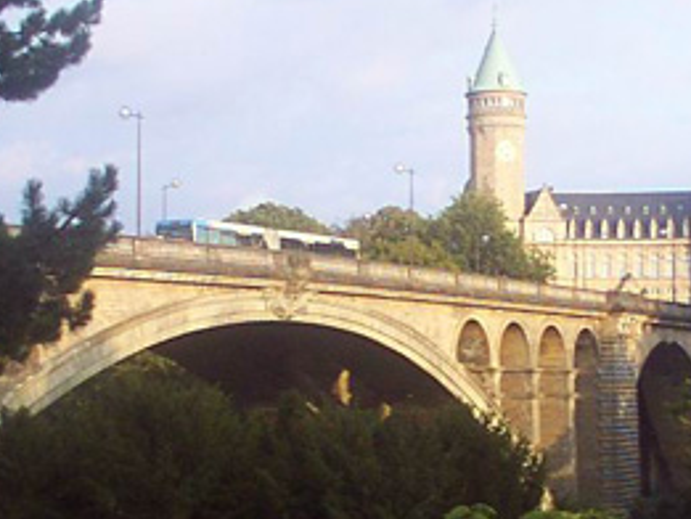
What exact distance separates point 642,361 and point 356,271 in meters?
20.6

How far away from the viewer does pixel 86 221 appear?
1093 cm

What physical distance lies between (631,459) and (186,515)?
28.1 meters

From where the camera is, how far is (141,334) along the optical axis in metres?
29.5

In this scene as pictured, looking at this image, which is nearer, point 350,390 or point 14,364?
point 14,364

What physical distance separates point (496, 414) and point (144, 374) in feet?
30.8

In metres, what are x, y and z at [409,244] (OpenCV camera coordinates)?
(2.62, -0.60, 76.34)

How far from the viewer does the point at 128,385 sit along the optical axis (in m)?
29.9

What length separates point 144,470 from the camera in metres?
27.0

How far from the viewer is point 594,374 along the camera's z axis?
5372 centimetres

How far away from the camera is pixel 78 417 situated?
91.8 ft

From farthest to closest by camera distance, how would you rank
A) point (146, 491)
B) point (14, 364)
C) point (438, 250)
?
point (438, 250)
point (146, 491)
point (14, 364)

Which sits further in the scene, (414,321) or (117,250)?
(414,321)

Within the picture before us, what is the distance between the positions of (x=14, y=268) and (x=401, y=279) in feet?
95.9

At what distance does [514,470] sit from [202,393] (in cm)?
556

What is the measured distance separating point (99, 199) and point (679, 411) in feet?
112

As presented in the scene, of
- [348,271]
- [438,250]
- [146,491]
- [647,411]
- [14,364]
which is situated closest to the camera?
[14,364]

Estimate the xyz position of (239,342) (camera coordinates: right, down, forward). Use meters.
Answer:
(-2.23, 1.76, 39.20)

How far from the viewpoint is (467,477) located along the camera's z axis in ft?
99.2

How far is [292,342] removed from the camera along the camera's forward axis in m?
40.0

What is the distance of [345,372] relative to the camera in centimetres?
4244

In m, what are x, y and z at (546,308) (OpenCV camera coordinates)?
(5.29, 1.29, 48.68)

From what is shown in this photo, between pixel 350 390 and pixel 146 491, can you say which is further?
pixel 350 390
